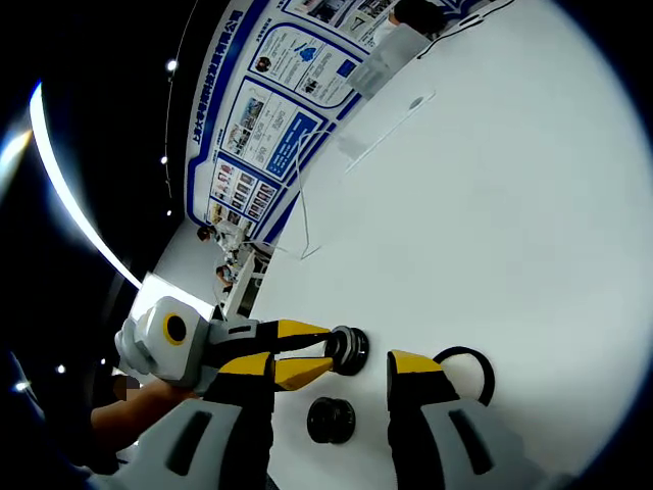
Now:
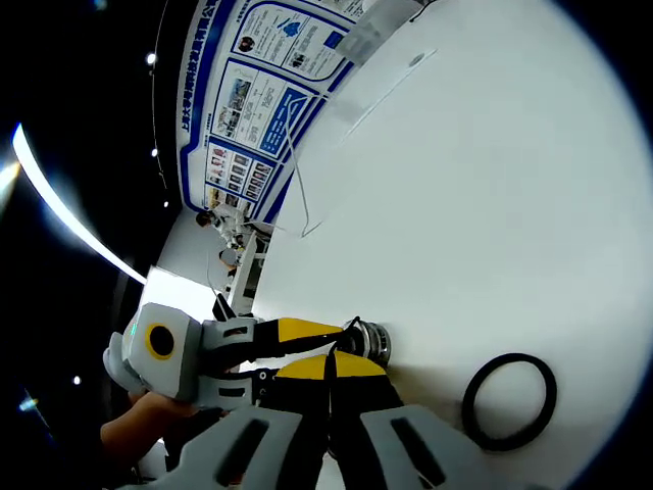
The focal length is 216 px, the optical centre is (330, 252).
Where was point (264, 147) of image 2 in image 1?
[270, 169]
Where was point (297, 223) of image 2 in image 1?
[297, 245]
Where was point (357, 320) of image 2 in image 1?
[343, 326]
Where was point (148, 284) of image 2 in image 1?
[142, 289]
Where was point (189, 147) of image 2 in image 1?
[197, 159]
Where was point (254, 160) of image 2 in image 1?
[259, 181]
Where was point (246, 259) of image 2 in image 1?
[243, 277]
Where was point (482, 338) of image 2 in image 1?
[438, 338]
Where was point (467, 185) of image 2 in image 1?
[439, 221]
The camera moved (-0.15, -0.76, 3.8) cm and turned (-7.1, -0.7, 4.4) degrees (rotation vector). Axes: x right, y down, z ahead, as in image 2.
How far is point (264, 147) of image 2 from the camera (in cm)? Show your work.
Match in image 1: (270, 169)
Lens distortion: too large to triangulate
Depth ≈ 245.3 cm
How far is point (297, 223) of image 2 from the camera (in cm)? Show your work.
Match in image 1: (297, 245)
Lens distortion: small
With the camera's turn undone = (297, 245) rotated by (7.1, 0.7, -4.4) degrees = (298, 221)
Shift in y = 221 - 223 = -2 px, too small to triangulate
Depth ≈ 48.2 cm
